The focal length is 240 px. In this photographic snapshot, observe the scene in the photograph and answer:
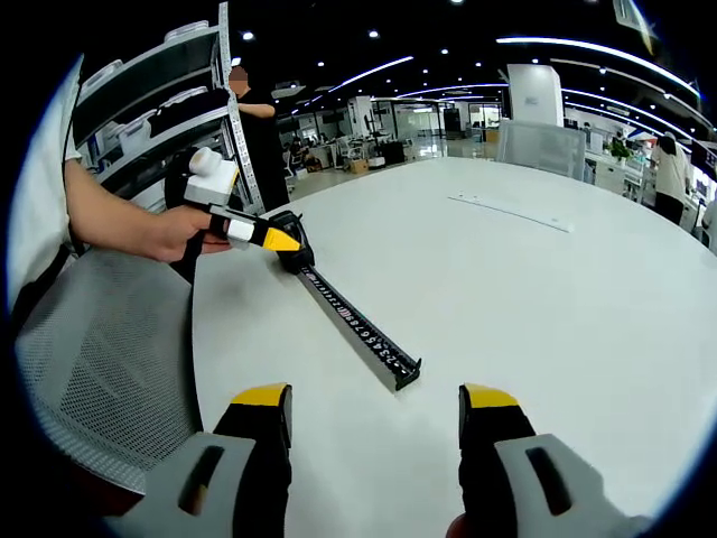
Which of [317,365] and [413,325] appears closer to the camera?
[317,365]

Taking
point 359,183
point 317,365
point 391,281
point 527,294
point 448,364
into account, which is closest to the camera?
point 448,364

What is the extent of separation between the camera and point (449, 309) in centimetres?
23.7

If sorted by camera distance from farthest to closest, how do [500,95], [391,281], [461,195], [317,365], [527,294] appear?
[500,95], [461,195], [391,281], [527,294], [317,365]

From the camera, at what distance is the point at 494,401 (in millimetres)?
79

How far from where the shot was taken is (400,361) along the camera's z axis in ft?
0.587

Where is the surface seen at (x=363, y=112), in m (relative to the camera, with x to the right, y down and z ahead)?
(-0.110, -4.140, 5.032)

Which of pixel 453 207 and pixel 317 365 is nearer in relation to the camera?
pixel 317 365

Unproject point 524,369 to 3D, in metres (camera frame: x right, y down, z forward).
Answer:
(0.134, 0.080, 0.160)

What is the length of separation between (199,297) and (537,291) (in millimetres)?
509

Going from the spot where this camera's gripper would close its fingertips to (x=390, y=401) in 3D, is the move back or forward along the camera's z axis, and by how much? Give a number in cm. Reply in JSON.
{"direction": "forward", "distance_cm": 4.2}

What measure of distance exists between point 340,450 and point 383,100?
22.010 ft

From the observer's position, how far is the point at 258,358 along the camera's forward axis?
22.2 cm

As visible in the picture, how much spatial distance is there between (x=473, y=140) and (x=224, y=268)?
6.419 m

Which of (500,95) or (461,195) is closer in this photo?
(461,195)

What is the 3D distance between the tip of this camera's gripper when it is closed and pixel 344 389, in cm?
7.0

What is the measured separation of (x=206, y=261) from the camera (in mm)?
473

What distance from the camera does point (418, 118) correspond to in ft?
16.426

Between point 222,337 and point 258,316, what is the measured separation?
0.188 ft

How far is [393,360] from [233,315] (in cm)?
23.3

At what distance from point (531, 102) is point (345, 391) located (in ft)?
18.992

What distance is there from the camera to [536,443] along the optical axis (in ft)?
0.152

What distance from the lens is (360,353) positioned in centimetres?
21.2

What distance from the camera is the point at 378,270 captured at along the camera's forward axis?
12.47 inches

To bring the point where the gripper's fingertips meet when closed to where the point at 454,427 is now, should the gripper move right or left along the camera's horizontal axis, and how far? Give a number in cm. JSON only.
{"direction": "right", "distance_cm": 5.8}

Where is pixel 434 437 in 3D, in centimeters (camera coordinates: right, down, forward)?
(4.7, 11.5, 13.6)

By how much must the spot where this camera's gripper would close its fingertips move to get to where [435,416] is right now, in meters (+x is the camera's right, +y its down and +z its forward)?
(0.046, 0.043, 0.024)
